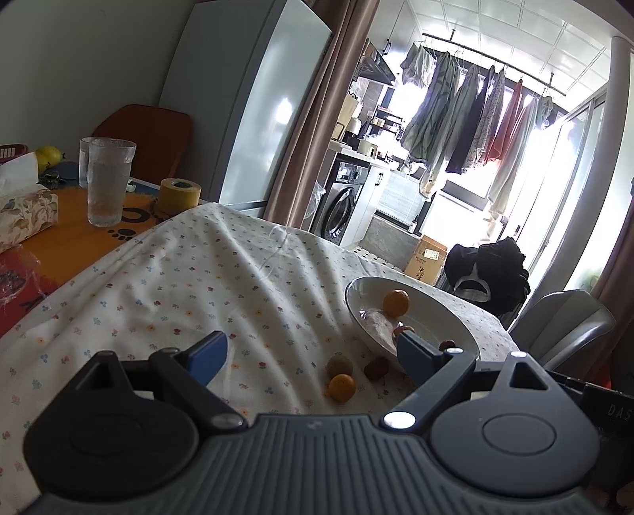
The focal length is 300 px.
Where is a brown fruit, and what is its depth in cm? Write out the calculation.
Position in the image: (397, 301)
Edge pixels: (382, 304), (409, 304)
Span in the image = 409 - 382 = 27 px
True span ≈ 3.9 cm
Distance from the camera = focal length × true span / span in the image = 300 × 3.9 / 27 = 43.3 cm
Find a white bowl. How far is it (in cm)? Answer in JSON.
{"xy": [432, 322], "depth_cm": 41.4}
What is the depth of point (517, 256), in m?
1.119
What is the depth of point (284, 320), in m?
0.315
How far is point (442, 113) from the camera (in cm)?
184.7
